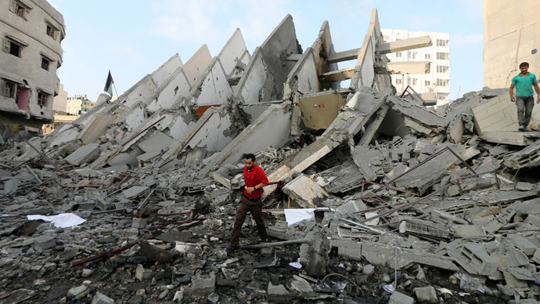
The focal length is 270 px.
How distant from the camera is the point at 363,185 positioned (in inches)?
211

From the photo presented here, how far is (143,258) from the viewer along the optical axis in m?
3.07

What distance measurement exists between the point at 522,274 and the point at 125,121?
1302 centimetres

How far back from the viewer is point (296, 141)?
920 centimetres

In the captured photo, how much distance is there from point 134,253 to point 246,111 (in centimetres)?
740

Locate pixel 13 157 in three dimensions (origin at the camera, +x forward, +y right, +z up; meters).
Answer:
(9.83, -9.17, -0.21)

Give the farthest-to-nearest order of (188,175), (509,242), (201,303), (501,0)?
(501,0) → (188,175) → (509,242) → (201,303)

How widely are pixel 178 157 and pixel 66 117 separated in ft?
86.5

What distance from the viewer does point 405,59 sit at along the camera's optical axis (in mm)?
46250

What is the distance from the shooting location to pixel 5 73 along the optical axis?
600 inches

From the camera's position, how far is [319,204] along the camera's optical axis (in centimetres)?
523

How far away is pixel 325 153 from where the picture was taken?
6535 millimetres

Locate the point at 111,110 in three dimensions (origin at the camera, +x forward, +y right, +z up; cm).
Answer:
(1330, -768, 203)

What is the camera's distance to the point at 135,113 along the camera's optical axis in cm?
1220

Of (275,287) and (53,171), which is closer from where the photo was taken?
(275,287)

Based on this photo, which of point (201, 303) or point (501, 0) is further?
point (501, 0)

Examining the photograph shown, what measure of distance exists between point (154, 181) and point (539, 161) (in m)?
7.54

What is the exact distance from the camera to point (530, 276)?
8.51 ft

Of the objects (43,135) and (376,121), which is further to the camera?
(43,135)

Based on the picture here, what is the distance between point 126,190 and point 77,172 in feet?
10.1

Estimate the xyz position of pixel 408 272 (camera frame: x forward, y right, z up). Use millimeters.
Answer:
(3006, 1520, -1315)

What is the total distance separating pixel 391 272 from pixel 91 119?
42.0ft

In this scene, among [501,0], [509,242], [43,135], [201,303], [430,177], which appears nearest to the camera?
[201,303]
